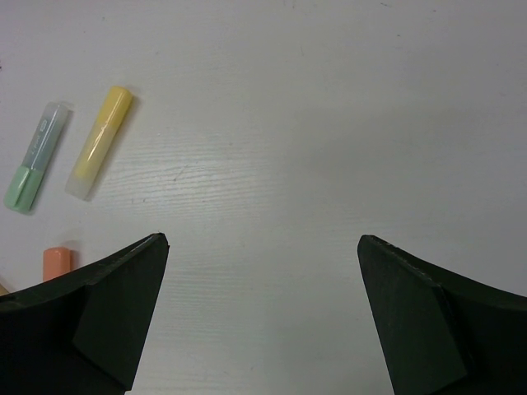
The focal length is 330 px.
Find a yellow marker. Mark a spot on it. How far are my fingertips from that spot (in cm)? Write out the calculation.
Where the fingertips would meet: pixel (260, 241), depth ≈ 14.9 cm
Yellow marker: pixel (118, 102), depth ≈ 31.6 cm
Forward = object depth - fingertip depth = 31.6 - 14.9 = 16.7 cm
Right of the fingertips ≈ -14.0 cm
Down from the fingertips ≈ -11.3 cm
Distance = √(forward² + right² + down²) = √(16.7² + (-14.0)² + (-11.3)²) = 24.5 cm
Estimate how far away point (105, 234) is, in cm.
31.0
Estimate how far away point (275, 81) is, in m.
0.313
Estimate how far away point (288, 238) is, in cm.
28.3
